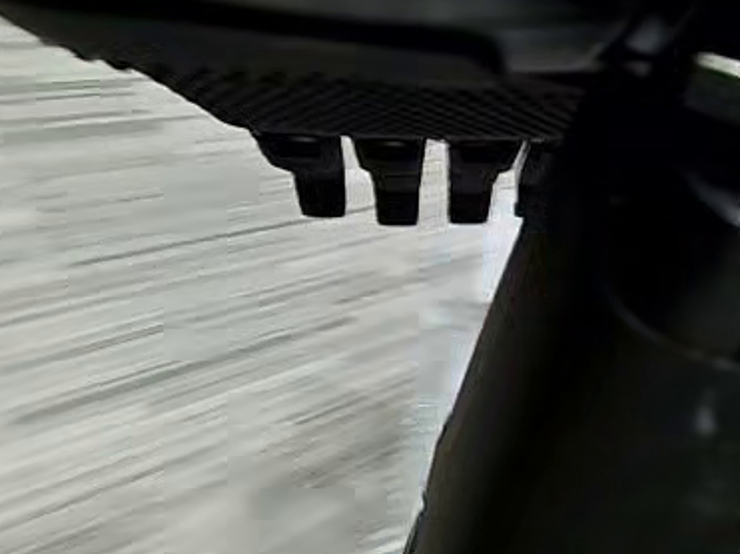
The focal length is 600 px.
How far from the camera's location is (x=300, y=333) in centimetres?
85.3

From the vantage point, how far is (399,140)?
9.9 centimetres

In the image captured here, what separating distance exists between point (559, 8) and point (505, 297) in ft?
0.104

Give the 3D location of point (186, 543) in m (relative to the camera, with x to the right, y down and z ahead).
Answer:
(-0.190, 0.282, 0.663)

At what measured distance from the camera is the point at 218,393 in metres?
0.776

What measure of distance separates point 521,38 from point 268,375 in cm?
77.9

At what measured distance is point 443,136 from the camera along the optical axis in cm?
8.4

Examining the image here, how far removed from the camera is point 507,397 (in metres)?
0.066

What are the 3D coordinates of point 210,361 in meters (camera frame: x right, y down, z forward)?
(-0.200, 0.109, 0.802)

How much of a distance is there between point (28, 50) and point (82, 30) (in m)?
1.251

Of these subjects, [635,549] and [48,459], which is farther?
[48,459]

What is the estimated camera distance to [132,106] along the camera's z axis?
3.588 ft

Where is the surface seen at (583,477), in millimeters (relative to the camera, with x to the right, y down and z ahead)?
(23, 22, 62)

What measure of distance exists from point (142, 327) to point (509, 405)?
0.810m

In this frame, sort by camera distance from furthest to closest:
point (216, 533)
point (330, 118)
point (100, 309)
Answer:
point (100, 309)
point (216, 533)
point (330, 118)

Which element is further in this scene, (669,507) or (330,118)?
(330,118)

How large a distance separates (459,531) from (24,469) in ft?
2.400

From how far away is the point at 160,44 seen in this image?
0.067 meters

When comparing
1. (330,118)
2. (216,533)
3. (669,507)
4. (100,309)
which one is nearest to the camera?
(669,507)

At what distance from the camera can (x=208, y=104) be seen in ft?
0.297

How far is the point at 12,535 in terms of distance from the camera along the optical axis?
0.645 metres

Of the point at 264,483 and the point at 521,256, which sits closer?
the point at 521,256
